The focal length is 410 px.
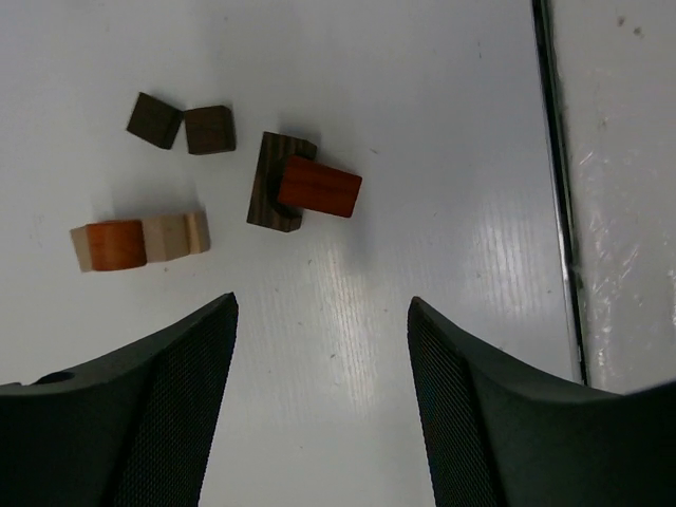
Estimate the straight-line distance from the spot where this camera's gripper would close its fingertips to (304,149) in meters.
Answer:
0.146

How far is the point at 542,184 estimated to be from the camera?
0.878ft

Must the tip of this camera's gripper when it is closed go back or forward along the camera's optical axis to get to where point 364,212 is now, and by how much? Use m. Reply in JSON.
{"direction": "forward", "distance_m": 0.139}

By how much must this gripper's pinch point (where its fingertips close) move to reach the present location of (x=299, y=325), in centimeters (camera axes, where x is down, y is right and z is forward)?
(3.4, -2.2, 15.9)

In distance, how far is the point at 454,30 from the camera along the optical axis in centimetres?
26.2

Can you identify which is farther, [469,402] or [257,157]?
[257,157]

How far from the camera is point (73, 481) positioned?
0.064 meters

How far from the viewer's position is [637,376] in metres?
0.272

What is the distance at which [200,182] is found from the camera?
303 mm

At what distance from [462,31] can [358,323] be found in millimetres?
207

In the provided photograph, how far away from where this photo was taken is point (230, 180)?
0.300 m

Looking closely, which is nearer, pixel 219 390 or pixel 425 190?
pixel 219 390

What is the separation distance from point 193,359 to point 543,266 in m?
0.244

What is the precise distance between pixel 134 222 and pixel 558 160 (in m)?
0.275

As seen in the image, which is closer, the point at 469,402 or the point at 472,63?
the point at 469,402

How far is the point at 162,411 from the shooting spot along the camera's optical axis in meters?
0.089

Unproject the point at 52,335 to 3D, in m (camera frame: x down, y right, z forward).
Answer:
(0.066, -0.238, 0.343)

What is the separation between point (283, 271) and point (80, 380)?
0.229 m

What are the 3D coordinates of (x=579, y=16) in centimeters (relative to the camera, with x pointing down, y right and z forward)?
(-14.5, 14.6, 24.6)

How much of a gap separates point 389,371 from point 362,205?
122 millimetres

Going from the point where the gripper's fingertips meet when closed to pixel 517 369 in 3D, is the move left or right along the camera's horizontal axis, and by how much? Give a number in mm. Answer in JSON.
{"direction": "right", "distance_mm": 43}

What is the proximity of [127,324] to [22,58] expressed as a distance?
217 mm

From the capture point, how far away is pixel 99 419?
0.066 m

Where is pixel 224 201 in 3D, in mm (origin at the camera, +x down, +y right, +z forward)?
(-40, -82, 303)

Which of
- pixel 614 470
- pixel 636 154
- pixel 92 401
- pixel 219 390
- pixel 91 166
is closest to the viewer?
pixel 614 470

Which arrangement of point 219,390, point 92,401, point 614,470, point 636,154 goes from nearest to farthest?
point 614,470 → point 92,401 → point 219,390 → point 636,154

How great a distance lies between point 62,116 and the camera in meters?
0.312
